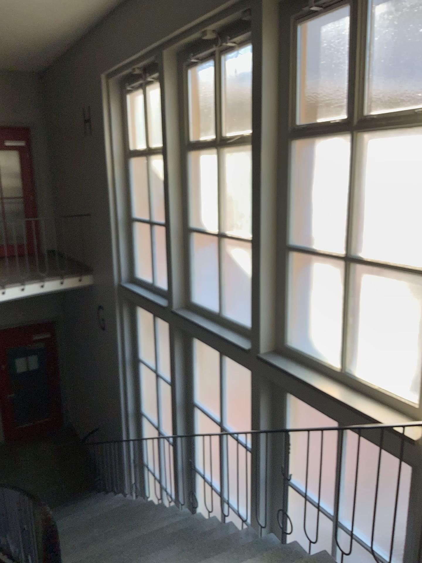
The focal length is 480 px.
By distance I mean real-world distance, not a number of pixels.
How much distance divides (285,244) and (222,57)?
1849mm

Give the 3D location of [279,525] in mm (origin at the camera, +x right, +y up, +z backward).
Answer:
(591, -2159, -4176)

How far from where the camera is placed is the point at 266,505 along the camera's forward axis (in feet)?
14.1

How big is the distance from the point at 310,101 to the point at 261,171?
2.09 ft

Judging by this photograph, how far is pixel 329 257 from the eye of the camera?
3.38 meters

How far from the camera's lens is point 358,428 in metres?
3.15

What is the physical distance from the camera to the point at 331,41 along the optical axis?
10.7 ft

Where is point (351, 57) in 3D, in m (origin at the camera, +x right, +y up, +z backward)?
(0.86, 1.37, -2.94)

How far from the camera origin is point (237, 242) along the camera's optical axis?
4480mm

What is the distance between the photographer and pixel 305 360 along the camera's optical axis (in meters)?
3.71

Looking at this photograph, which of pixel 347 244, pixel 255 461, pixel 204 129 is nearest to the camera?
pixel 347 244

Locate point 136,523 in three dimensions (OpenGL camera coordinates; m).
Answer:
(-0.77, -2.48, -4.84)

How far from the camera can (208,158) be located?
4691mm

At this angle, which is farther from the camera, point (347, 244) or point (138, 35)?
point (138, 35)

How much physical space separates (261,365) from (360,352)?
1.00 meters

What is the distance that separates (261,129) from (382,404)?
2.16 m

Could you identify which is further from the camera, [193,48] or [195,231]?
[195,231]

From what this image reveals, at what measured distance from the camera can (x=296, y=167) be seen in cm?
372

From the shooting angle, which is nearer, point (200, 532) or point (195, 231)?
point (200, 532)

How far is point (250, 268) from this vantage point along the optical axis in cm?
395

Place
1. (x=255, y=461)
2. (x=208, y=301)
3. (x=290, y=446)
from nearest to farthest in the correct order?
(x=290, y=446) → (x=255, y=461) → (x=208, y=301)

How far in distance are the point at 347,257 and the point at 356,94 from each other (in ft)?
3.39

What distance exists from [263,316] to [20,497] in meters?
2.65
